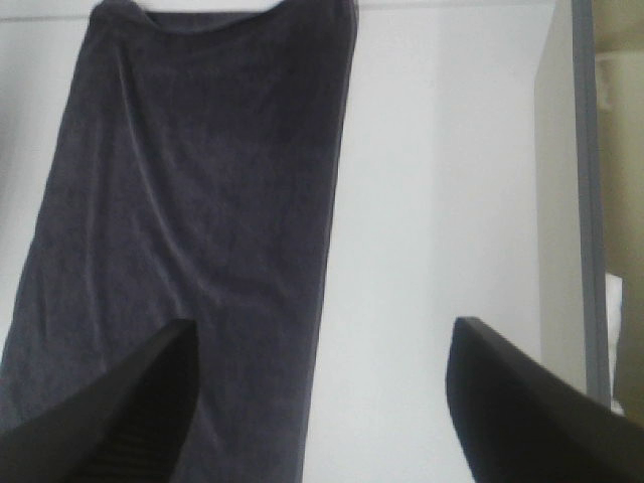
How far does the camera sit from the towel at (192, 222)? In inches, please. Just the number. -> 19.6
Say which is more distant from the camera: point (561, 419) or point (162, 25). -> point (162, 25)
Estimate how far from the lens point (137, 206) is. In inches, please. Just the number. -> 20.1
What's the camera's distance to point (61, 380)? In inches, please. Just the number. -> 19.8
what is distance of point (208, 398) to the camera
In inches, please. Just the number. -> 18.2
